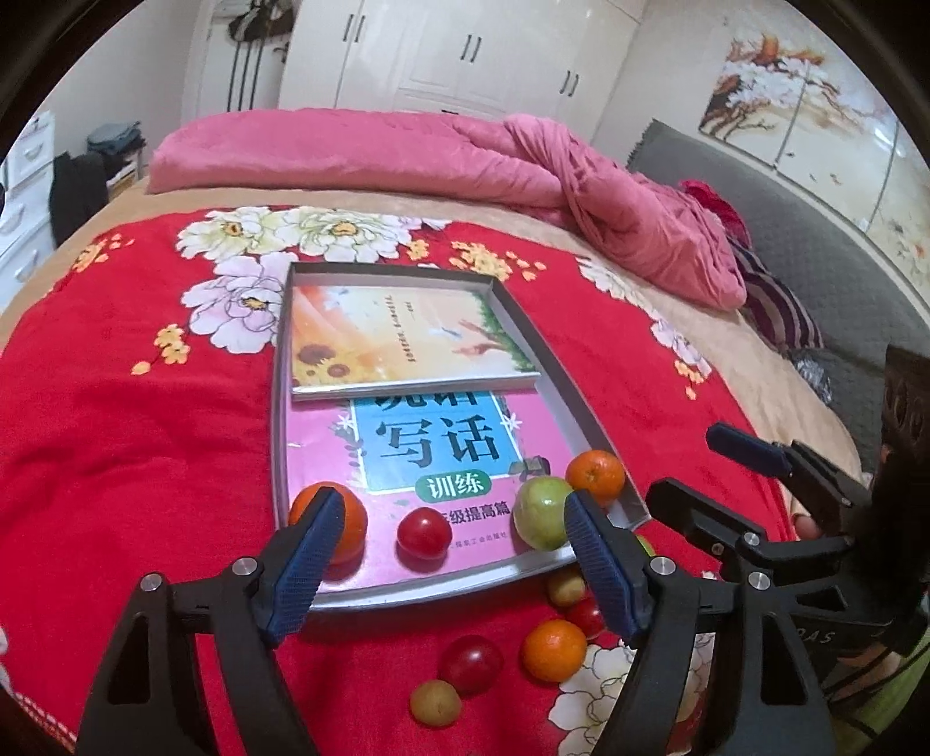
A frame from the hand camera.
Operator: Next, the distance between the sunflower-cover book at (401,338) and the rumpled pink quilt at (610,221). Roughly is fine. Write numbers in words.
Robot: Five hundred seventy millimetres
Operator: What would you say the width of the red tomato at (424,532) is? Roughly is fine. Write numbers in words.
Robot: Twenty-nine millimetres
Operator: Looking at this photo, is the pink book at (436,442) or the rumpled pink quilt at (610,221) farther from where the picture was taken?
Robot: The rumpled pink quilt
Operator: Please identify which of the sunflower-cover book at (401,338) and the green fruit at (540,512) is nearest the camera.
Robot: The green fruit
